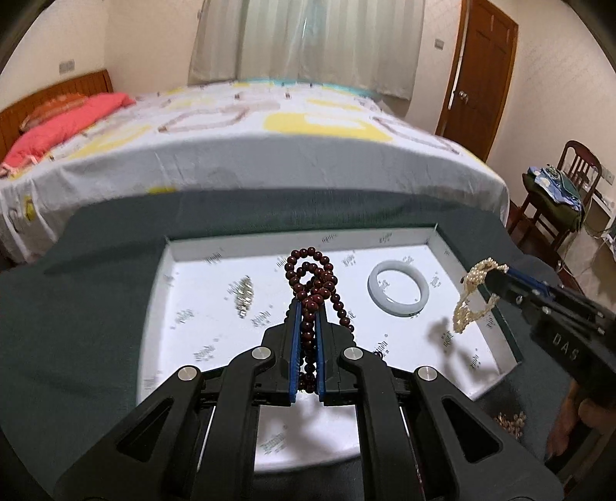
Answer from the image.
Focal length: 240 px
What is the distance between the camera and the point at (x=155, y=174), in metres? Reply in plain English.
The camera sees the point at (x=155, y=174) at a depth of 0.368 metres.
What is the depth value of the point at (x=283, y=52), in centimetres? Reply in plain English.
Relative to the camera, the point at (x=283, y=52) sits at a depth of 119.3 centimetres.
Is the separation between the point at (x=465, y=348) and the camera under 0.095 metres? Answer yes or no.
No
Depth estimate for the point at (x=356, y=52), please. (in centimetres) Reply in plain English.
In camera coordinates, the point at (x=356, y=52) has a depth of 120.6 centimetres.
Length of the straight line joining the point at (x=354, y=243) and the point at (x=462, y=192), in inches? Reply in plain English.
As the crow flies, the point at (x=354, y=243) to the point at (x=462, y=192) is 14.6 inches.
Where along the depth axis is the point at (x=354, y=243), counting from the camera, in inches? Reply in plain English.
The point at (x=354, y=243) lies at roughly 10.7 inches from the camera.
